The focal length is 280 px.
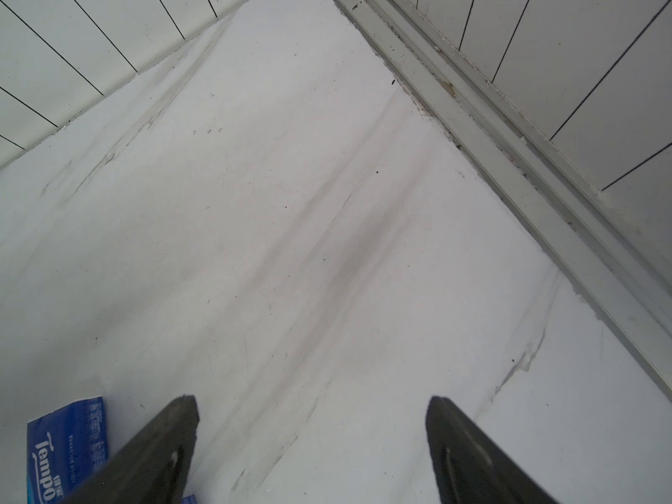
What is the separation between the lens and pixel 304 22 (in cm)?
31.8

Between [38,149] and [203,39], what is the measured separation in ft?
0.817

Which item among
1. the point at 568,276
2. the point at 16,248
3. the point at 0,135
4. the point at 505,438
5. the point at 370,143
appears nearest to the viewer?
the point at 505,438

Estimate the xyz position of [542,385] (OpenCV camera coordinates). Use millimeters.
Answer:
(133, 81, 197)

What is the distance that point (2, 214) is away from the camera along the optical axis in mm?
304

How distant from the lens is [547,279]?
21.4cm

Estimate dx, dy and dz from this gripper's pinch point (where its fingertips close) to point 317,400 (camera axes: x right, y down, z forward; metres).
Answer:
(-0.007, 0.052, 0.114)

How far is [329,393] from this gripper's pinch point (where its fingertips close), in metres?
0.124

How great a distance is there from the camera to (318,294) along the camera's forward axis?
230 millimetres

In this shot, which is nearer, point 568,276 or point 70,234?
point 568,276

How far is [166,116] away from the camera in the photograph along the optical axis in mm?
308

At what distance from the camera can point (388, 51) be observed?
0.292 meters

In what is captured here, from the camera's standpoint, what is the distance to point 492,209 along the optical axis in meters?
0.231

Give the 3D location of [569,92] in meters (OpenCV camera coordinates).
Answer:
(0.187, -0.120, 0.247)

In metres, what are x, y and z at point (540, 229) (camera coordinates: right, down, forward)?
(0.153, -0.016, 0.229)

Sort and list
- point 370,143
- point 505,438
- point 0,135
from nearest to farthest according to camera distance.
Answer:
point 505,438 < point 370,143 < point 0,135

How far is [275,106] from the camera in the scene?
0.290 metres

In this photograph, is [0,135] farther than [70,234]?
Yes

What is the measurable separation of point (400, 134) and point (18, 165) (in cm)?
46.8

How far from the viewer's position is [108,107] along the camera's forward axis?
329 mm

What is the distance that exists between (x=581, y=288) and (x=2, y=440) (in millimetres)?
491

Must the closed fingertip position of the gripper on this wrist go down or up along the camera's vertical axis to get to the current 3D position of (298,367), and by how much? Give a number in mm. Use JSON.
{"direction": "down", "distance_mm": 33}

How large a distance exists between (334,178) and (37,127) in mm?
433

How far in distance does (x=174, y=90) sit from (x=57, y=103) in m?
0.181

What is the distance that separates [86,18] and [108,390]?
381 mm

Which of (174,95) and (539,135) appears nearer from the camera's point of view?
(539,135)

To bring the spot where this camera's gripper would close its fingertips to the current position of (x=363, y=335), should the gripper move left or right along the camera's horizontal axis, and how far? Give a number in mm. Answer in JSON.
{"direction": "right", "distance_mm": 28}
